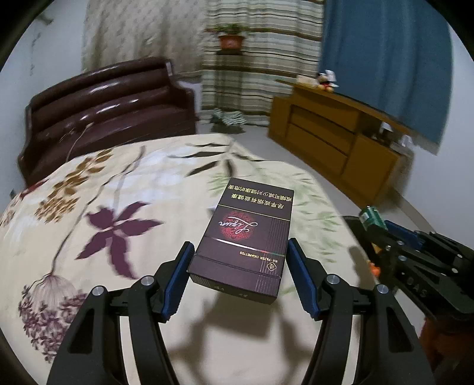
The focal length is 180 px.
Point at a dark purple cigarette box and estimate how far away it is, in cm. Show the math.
Position in the image: (248, 234)
Edge pixels: (205, 230), (286, 248)
Size in pixels = √((286 − 205)² + (248 − 230)²) = 83 px
Actual size ≈ 5.3 cm
Depth = focal length × actual size / size in pixels = 180 × 5.3 / 83 = 11.5 cm
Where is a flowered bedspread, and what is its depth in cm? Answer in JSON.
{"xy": [124, 213], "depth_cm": 21.8}
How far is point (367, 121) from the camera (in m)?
0.95
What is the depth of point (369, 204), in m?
1.06
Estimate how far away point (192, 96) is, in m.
1.55
